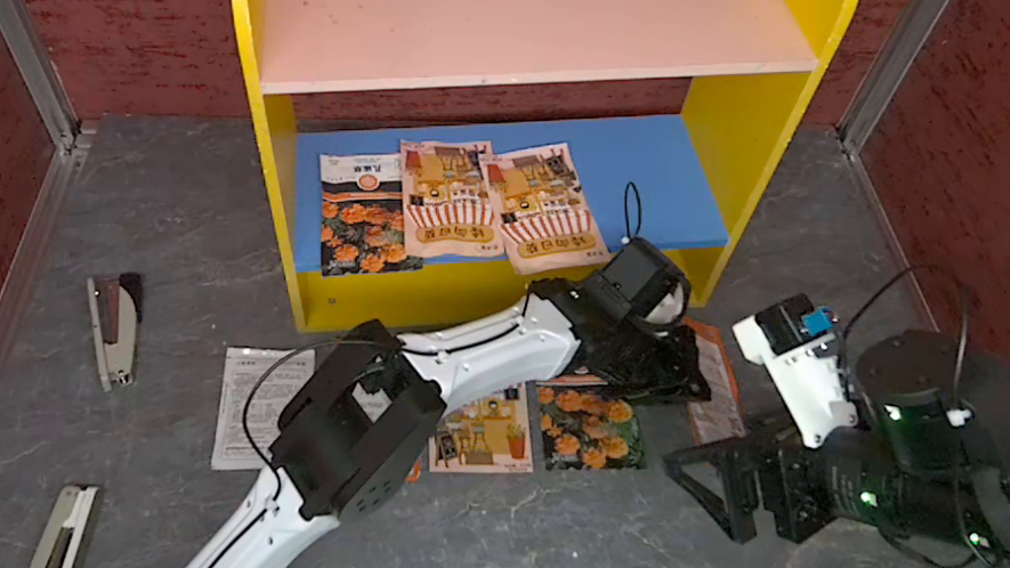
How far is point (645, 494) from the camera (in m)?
0.895
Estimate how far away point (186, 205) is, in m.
1.143
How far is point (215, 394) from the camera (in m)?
0.958
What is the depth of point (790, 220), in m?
1.138
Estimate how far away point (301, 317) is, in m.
0.985
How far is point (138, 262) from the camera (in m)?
1.080
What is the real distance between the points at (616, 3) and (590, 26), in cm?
4.5
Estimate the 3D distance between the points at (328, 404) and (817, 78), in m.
0.518
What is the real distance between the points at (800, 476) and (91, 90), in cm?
105.8
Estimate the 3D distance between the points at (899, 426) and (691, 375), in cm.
39.3
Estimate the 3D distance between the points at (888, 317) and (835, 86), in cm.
36.6
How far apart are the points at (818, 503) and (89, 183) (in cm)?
99.6
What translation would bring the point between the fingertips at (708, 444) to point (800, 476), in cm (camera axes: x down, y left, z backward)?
-0.9, -2.5, 10.0
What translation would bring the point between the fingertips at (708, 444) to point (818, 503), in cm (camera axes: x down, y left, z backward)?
0.8, -3.5, 10.3
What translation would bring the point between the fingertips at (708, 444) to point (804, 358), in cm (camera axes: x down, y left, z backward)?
-8.1, -3.3, 8.8
